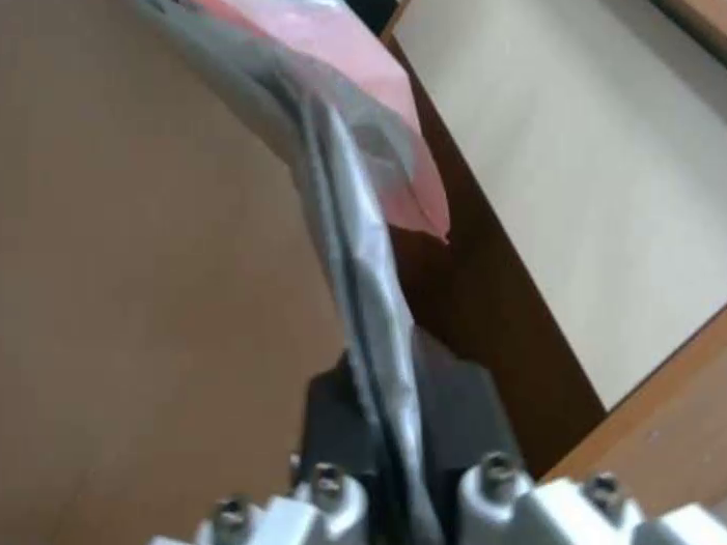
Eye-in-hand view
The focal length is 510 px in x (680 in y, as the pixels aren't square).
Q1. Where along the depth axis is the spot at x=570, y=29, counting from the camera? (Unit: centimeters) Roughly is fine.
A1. 39cm

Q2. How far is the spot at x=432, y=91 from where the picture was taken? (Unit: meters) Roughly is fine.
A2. 0.49m

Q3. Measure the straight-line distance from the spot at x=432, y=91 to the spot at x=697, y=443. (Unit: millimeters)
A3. 314mm

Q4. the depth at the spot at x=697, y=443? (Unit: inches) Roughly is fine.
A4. 15in

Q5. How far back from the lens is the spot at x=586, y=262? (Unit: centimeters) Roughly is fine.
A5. 34cm

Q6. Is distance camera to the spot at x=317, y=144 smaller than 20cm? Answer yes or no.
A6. yes

